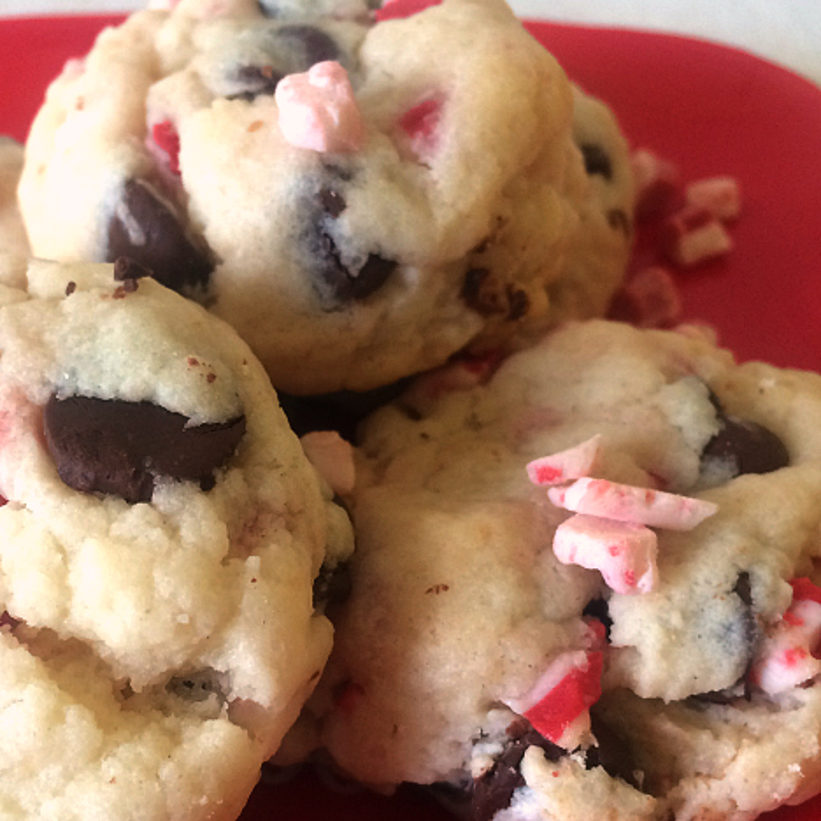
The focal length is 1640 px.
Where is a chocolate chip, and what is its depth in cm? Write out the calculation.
Pixel: (134, 446)
Edge pixels: (46, 439), (234, 451)
Size in pixels = √((234 - 46)² + (451 - 439)²) = 188 px
Physical size ≈ 1.5 cm
Depth = focal length × physical size / size in pixels = 1640 × 1.5 / 188 = 13.1 cm
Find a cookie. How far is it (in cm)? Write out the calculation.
Pixel: (335, 165)
Edge pixels: (35, 123), (614, 207)
Size in pixels = √((614 - 35)² + (207 - 123)²) = 585 px
Physical size ≈ 5.4 cm
Depth = focal length × physical size / size in pixels = 1640 × 5.4 / 585 = 15.1 cm
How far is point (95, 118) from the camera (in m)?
0.157
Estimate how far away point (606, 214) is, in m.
0.181
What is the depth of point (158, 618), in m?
0.126
